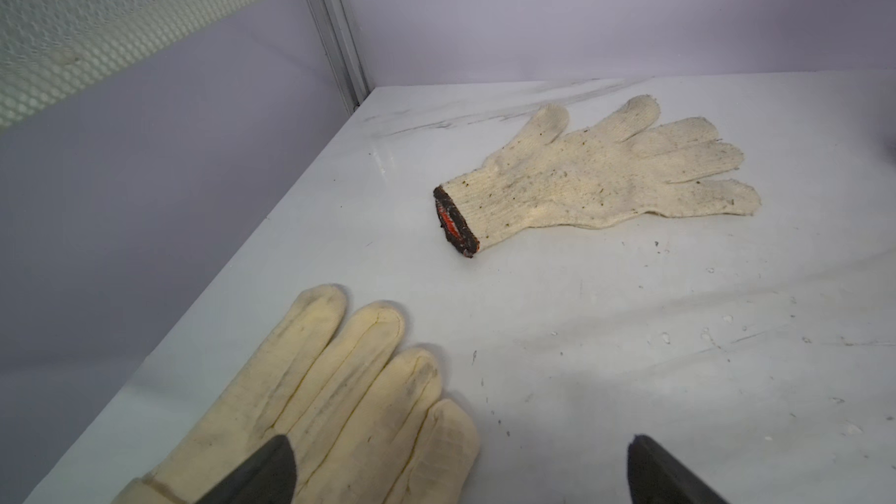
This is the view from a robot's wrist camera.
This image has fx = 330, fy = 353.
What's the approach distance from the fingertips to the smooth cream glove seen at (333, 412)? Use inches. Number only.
2.0

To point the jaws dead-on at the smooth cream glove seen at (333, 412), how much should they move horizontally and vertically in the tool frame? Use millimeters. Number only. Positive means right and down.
[-63, 42]

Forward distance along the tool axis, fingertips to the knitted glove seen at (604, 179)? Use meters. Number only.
0.177

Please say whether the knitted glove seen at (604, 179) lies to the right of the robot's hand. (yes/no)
yes

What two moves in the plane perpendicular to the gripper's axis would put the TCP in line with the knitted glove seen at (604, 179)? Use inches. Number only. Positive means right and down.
[3.9, -1.3]

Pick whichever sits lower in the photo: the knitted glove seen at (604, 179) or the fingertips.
the fingertips

